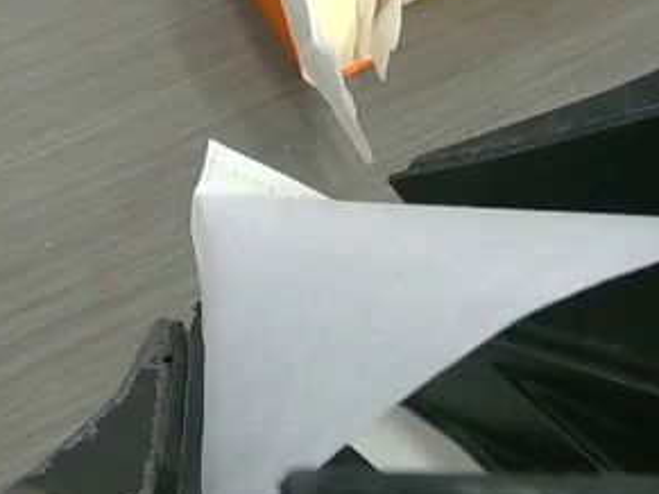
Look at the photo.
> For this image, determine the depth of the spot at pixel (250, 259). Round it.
about 5 inches
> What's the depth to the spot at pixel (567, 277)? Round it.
about 4 inches
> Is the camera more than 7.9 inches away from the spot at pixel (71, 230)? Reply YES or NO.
YES
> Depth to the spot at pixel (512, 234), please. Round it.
about 4 inches
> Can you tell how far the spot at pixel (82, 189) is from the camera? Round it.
about 20 inches
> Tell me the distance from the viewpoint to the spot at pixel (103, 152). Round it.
about 20 inches
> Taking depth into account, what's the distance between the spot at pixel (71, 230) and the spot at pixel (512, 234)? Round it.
about 17 inches
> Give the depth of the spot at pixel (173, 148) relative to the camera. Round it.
about 21 inches
